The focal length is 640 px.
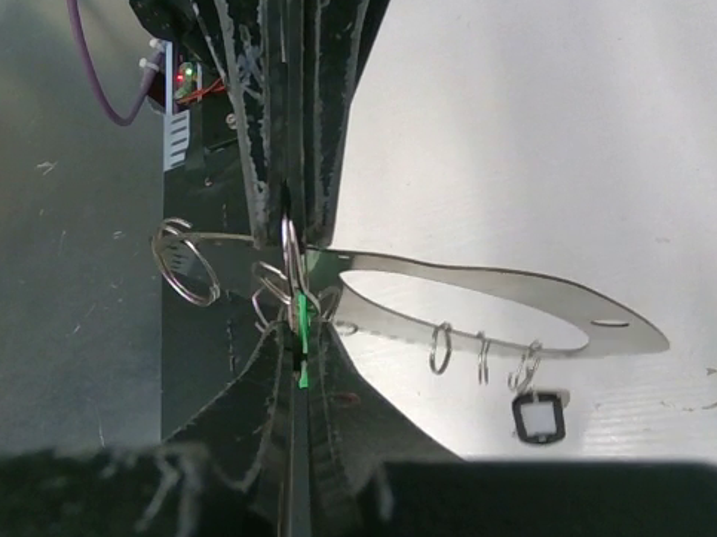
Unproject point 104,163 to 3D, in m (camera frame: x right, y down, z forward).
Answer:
(-0.244, -0.101, 0.596)

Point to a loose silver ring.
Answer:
(186, 261)

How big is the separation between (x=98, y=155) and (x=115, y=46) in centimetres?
12.6

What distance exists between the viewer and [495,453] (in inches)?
15.33

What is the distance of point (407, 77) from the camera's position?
490mm

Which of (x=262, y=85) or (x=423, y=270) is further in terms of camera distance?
(x=423, y=270)

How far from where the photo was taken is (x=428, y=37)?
1.617ft

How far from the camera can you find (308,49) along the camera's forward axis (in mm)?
100

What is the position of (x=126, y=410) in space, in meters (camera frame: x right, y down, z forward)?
(-0.187, 0.114, 0.504)

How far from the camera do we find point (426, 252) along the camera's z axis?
0.442m

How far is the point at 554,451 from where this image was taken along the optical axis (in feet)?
1.236

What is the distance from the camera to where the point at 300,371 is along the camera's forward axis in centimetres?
11.3

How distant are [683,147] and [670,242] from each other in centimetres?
6.1

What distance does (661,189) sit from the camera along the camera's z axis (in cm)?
39.6

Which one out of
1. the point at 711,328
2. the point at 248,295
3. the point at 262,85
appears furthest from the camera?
the point at 248,295

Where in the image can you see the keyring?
(484, 343)

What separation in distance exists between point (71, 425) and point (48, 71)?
39.6cm

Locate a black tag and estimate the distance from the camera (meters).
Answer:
(539, 417), 0.384 meters

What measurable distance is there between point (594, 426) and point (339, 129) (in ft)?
1.044

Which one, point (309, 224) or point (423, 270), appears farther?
point (423, 270)
